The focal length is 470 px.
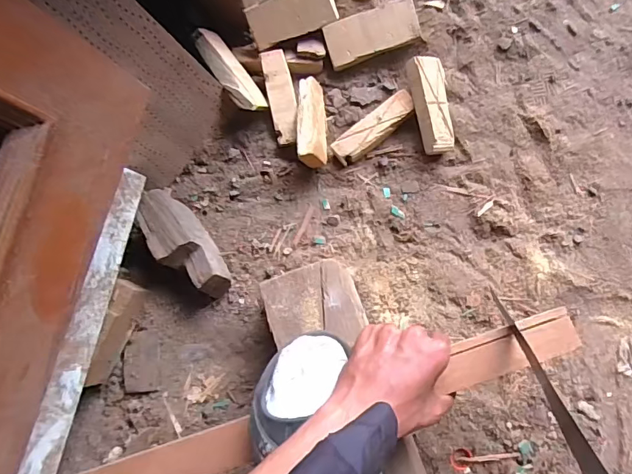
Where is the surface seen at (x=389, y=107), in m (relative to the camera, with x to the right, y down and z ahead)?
(0.099, -0.173, 0.615)

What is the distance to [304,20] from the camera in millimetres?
618

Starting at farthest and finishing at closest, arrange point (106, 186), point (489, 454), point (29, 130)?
1. point (489, 454)
2. point (106, 186)
3. point (29, 130)

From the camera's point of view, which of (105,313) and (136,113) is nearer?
(136,113)

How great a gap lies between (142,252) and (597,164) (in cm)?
60.0

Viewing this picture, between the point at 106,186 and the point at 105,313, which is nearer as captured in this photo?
the point at 106,186

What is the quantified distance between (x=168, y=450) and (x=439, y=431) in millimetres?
317

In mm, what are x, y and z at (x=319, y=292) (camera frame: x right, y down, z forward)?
(4, 64, 537)

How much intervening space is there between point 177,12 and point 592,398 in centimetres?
72.3

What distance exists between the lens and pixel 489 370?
1.452 feet

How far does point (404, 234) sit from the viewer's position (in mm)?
613

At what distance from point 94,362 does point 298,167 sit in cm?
35.7

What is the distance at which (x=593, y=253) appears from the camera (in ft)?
1.901

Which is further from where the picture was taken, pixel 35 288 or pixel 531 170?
pixel 531 170

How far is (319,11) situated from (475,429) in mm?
575

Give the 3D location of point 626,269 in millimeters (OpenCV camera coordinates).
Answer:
(400, 42, 570)

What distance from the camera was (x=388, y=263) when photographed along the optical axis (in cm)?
61.1

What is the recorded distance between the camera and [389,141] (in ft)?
2.053

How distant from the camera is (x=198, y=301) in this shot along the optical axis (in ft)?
2.045

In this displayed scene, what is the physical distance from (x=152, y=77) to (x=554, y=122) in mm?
507

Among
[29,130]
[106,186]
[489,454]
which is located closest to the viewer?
[29,130]

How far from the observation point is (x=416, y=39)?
2.044 feet

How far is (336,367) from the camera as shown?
0.432 meters
